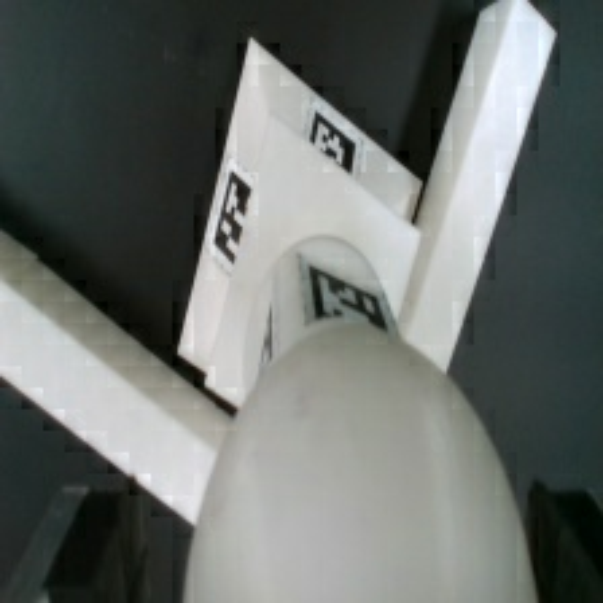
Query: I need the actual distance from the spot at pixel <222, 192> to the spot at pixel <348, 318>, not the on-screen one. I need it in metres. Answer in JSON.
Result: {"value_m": 0.111}
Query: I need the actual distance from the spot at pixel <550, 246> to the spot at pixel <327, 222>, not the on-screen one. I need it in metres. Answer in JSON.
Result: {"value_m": 0.140}
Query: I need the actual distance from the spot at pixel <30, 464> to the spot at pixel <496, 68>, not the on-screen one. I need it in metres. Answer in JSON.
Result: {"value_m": 0.230}
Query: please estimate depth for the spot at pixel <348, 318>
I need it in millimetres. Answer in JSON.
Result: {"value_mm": 89}
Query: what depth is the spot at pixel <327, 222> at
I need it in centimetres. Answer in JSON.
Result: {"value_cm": 14.0}
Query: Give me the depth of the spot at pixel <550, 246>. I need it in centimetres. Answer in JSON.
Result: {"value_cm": 21.7}
